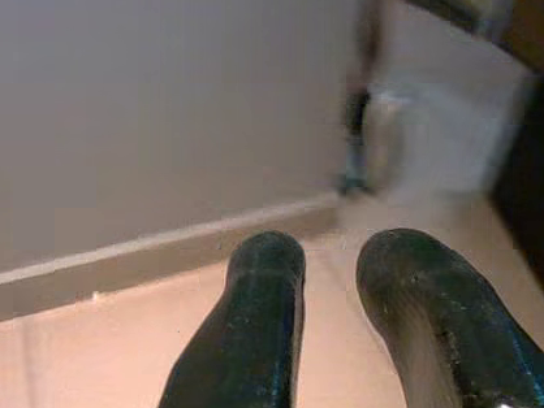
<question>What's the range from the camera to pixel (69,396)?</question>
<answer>Depth: 817 millimeters.</answer>
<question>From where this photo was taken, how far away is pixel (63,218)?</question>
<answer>That's 828 millimeters.</answer>
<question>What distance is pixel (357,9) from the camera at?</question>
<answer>That's 812 millimeters.</answer>
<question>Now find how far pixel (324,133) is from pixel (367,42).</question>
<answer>The distance is about 229 millimeters.</answer>
